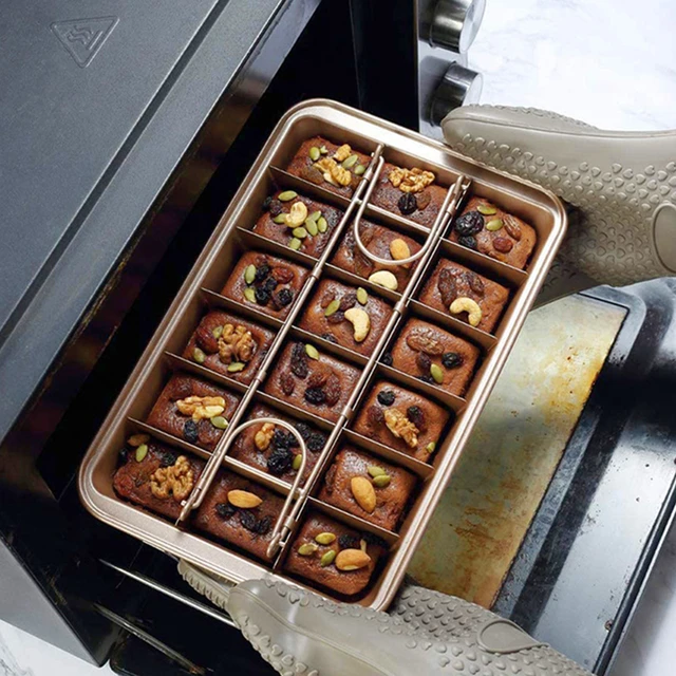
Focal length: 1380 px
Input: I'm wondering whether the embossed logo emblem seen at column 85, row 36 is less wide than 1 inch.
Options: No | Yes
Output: No
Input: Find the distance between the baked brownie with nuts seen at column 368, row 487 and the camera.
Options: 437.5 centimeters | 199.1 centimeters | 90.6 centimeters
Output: 90.6 centimeters
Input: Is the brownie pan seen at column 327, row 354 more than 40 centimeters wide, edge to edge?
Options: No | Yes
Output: No
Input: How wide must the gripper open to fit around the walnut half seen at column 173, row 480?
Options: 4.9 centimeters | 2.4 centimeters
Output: 2.4 centimeters
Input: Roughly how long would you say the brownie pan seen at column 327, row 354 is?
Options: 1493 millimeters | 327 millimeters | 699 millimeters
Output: 327 millimeters
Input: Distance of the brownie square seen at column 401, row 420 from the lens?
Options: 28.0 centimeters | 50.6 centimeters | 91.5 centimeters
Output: 91.5 centimeters
